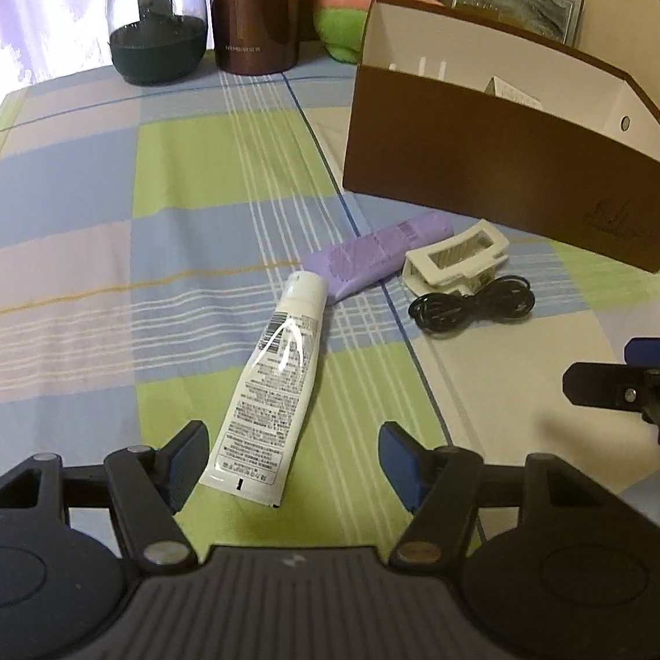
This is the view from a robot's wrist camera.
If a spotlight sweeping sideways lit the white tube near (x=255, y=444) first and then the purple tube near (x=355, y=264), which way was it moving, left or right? Right.
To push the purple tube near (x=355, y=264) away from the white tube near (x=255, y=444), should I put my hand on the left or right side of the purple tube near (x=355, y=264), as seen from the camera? Left.
